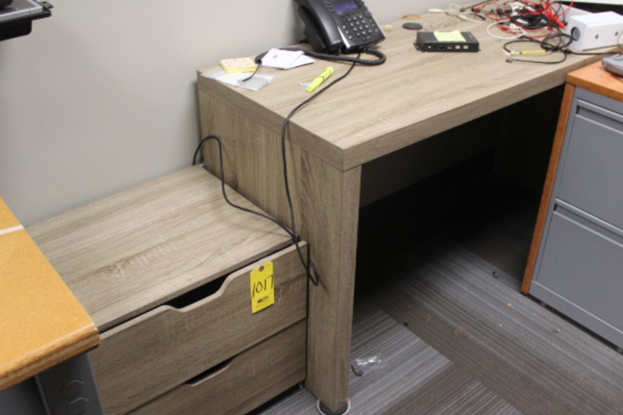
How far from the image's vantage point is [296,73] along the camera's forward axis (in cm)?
146

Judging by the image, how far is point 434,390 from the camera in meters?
1.57

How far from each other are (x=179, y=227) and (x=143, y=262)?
13 centimetres

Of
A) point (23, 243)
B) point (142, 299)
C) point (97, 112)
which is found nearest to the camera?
point (23, 243)

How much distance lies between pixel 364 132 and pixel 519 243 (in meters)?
1.14

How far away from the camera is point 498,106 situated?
1394 millimetres

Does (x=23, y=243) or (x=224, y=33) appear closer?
(x=23, y=243)

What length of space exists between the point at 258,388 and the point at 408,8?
1200 mm

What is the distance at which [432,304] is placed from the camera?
1.85m

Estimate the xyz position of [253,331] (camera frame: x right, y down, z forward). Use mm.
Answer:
(-122, 262, 1320)

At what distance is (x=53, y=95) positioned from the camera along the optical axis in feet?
4.30

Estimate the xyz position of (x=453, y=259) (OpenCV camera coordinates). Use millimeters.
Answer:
(463, 170, 2037)

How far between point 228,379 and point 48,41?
79cm

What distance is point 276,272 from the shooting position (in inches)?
50.4

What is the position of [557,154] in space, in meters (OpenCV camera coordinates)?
(0.64, -0.14, 1.63)

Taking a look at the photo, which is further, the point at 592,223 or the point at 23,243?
the point at 592,223

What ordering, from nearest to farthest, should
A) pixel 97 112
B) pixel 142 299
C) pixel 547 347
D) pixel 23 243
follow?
pixel 23 243, pixel 142 299, pixel 97 112, pixel 547 347

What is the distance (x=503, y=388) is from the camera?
1585 mm

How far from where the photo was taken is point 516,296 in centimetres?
189

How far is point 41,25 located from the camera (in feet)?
4.05

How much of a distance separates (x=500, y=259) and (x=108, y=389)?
1.35 metres

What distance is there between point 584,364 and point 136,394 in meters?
1.16

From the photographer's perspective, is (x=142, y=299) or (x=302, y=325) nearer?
(x=142, y=299)
